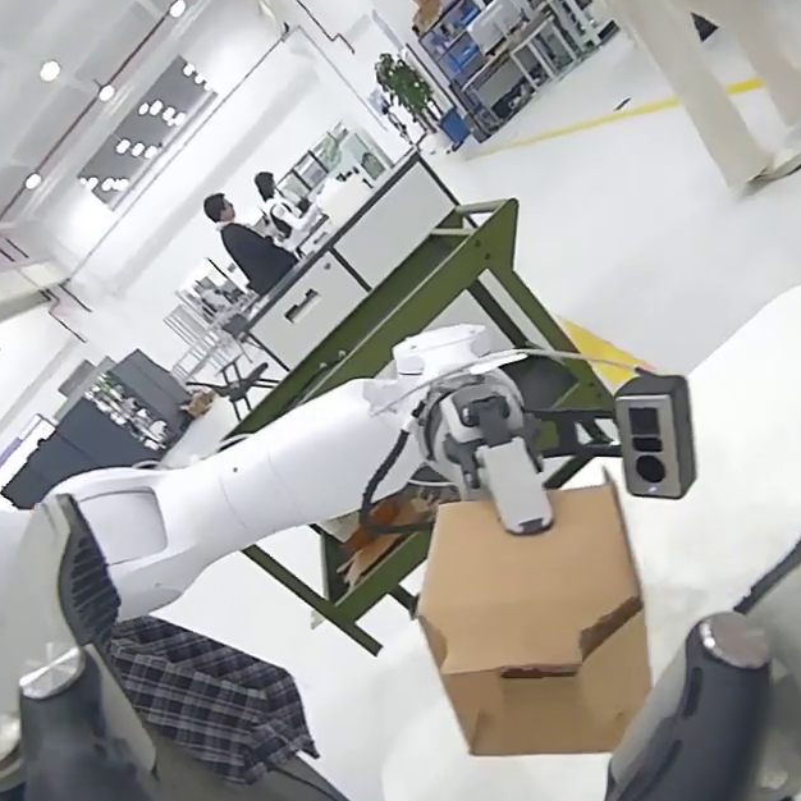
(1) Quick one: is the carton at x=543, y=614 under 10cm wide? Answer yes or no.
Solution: Yes
